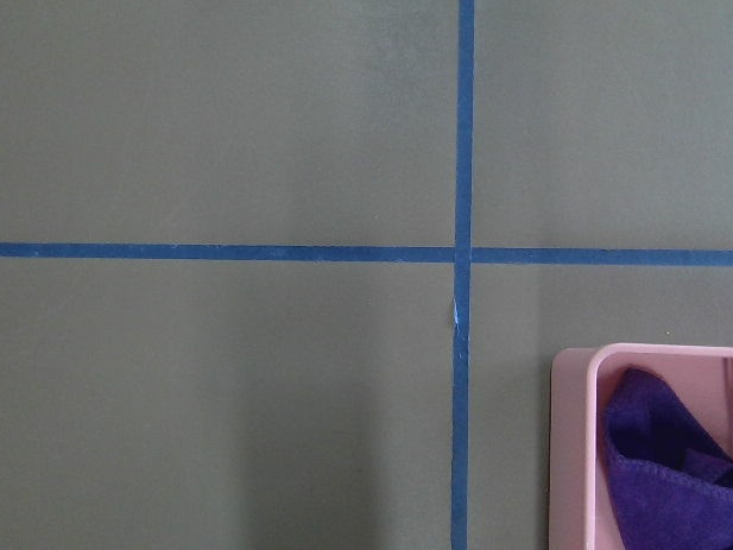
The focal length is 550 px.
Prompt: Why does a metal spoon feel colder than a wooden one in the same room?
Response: Metal conducts heat away from your hand faster than wood does.

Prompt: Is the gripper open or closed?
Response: Can't tell, no gripper is visible

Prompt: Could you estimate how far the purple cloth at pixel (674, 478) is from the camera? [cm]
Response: 28.8

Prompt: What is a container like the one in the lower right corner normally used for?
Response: It is normally used for holding or storing small items.

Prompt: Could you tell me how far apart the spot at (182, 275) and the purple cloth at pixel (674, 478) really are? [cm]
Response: 31.7

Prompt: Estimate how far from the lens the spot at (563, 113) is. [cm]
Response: 35.5

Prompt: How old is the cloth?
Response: The photo doesn't show how old the cloth is, so I can't tell.

